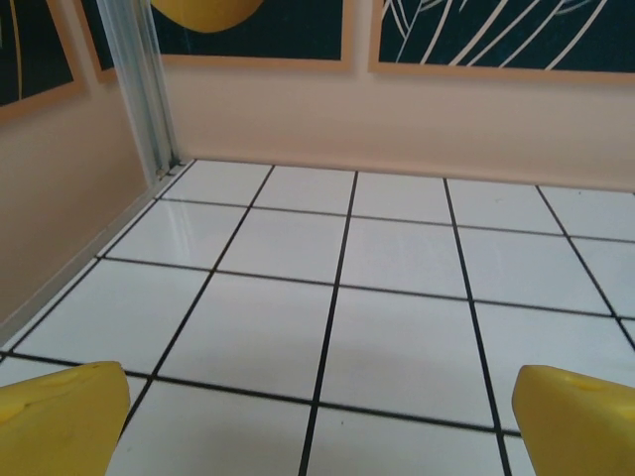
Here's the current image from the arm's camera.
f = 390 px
**Depth of the spot at column 541, row 207 from the viewer in cm?**
39.4 cm

**Depth of the spot at column 281, row 365 from the viewer in cm?**
24.2 cm

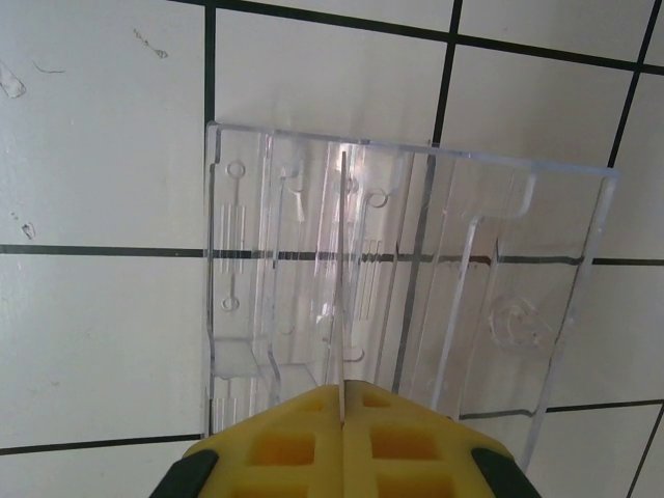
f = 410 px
**Depth of the spot at column 388, row 190 from the viewer in cm?**
18.9 cm

**Depth of the spot at column 227, row 91 from the viewer in cm?**
16.3 cm

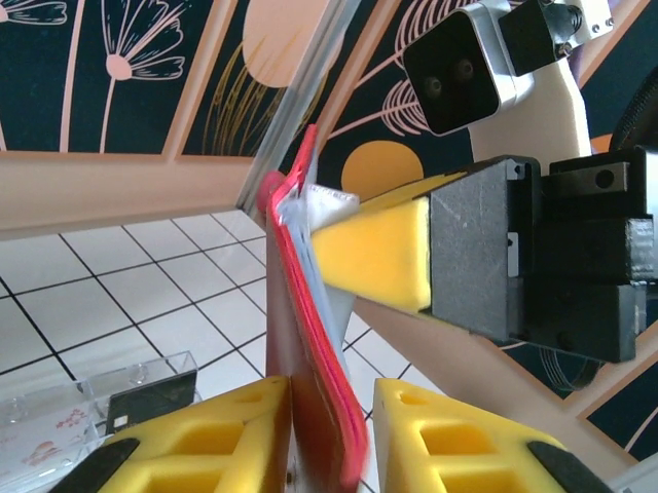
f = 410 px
**Depth of the spot at column 626, row 264 from the viewer in cm?**
12.1 cm

**Depth of the spot at column 348, row 184 from the viewer in cm?**
86.2 cm

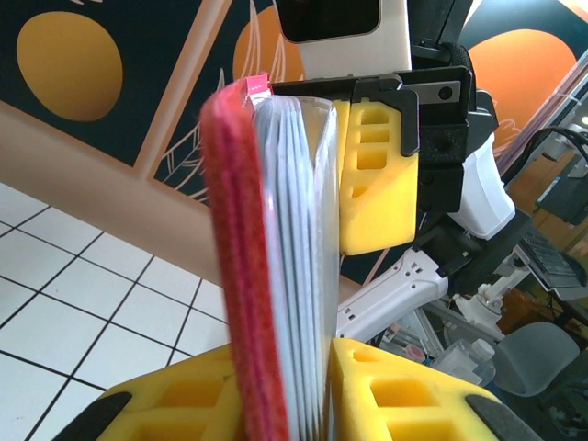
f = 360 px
**Depth of the spot at column 440, row 306 from the viewer in cm?**
124.7 cm

**Depth of the spot at column 385, row 116 from the viewer in cm?**
14.1 cm

